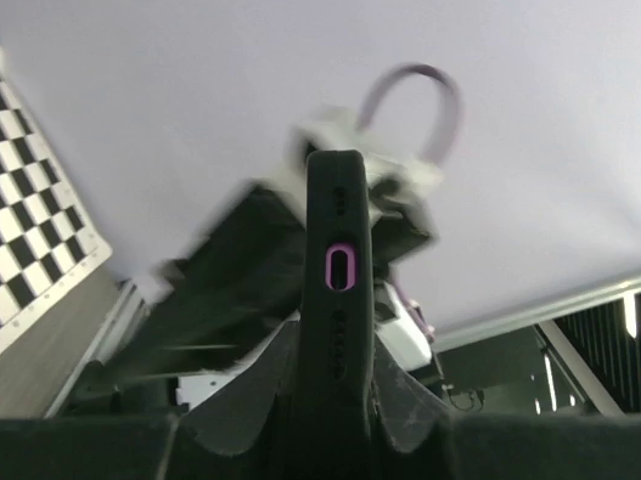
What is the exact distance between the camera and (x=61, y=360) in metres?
0.657

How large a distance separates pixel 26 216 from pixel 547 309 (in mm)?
842

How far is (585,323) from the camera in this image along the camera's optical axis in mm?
4543

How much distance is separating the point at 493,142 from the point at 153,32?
20.72 inches

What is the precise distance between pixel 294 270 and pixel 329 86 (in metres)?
0.559

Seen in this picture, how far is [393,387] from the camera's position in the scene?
89 mm

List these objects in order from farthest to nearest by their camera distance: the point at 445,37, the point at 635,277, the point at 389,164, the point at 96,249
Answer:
the point at 635,277 > the point at 96,249 > the point at 445,37 > the point at 389,164

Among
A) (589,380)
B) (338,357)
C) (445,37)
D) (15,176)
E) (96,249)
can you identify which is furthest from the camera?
(589,380)

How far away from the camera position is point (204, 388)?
1.982ft

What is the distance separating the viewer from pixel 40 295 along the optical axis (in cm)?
65.6

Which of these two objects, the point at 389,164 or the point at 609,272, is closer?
the point at 389,164

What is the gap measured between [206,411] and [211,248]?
0.208m

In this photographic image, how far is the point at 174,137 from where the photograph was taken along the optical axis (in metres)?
0.806

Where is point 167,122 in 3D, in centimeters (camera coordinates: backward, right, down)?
(-79.6, -22.8, -17.5)

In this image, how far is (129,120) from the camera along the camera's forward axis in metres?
0.794

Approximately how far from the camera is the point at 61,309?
0.691 m

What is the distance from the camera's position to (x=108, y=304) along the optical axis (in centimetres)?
81.0

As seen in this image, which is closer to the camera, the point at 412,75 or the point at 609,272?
the point at 412,75

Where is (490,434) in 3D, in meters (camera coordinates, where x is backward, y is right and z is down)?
(-0.033, 0.011, 0.012)

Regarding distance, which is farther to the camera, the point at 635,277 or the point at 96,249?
the point at 635,277

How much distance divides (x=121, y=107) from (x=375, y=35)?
38.4 centimetres

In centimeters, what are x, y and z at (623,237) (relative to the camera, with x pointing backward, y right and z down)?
(-89.5, 52.7, -0.4)

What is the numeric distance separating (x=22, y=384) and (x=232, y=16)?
53.8 centimetres
